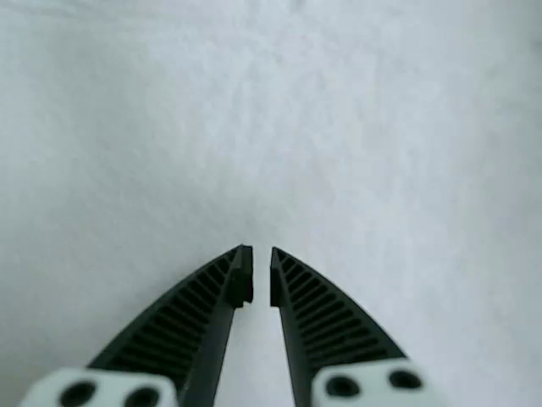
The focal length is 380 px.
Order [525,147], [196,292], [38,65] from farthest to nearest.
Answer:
[38,65], [525,147], [196,292]

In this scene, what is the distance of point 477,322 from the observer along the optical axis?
13.5cm

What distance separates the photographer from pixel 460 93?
0.464 ft

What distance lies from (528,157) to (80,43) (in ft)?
0.585

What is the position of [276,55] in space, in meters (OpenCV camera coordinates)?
(0.002, -0.057, 0.149)

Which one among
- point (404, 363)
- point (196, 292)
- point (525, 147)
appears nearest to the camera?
point (404, 363)

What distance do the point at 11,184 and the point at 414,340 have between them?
0.167 metres

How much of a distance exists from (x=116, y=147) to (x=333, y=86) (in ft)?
0.289

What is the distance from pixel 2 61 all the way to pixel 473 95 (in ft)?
0.620

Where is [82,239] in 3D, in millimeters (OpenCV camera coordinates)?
(-74, 14, 151)

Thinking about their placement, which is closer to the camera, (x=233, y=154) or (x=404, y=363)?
(x=404, y=363)

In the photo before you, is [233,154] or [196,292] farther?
[233,154]

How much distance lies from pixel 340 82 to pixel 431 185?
51mm

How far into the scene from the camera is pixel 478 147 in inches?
5.48

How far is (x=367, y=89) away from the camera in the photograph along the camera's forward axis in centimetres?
14.5

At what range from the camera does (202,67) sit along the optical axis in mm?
152

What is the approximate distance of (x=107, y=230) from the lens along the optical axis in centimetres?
15.0

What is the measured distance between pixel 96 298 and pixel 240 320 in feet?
0.186

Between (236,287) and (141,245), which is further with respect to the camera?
(141,245)

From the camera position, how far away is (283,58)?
0.489 ft

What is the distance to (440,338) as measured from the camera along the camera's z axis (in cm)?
13.5

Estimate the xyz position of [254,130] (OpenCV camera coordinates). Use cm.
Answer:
(-0.6, -2.8, 14.8)

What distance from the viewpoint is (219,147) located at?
0.148 m
